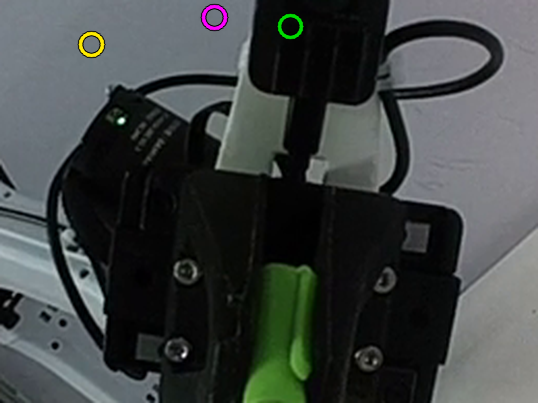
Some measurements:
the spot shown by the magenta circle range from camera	65 cm.
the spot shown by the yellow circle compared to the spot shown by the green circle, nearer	The spot shown by the green circle.
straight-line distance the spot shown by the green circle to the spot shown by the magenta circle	48 cm.
